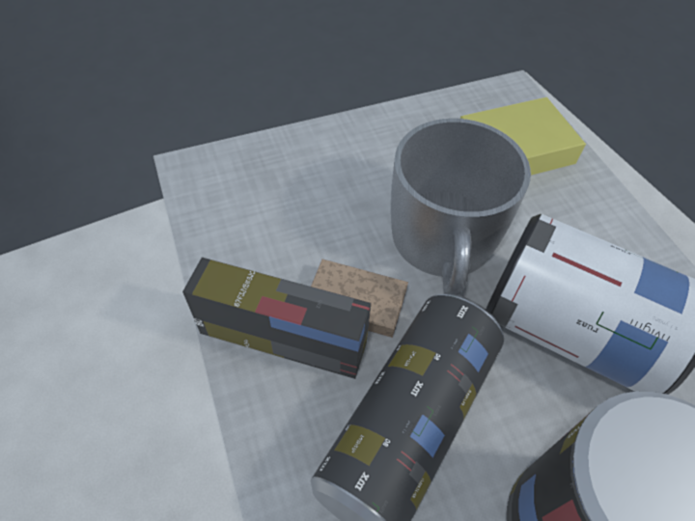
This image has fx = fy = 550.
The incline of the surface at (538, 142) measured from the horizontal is 0°.
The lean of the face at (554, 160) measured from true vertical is 0°.
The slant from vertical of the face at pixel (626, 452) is 90°.
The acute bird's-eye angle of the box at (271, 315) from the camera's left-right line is 17°.
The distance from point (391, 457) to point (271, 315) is 10 centimeters.
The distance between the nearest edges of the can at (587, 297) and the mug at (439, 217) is 1 centimeter.
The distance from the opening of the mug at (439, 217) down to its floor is 7 centimeters.
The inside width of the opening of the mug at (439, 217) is 8 centimeters.
